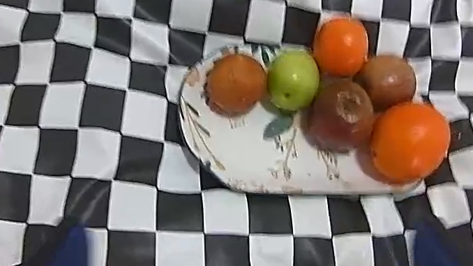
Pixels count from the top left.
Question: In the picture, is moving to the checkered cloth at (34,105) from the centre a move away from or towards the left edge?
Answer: towards

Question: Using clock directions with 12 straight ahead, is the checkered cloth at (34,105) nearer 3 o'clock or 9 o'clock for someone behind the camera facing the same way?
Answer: 9 o'clock

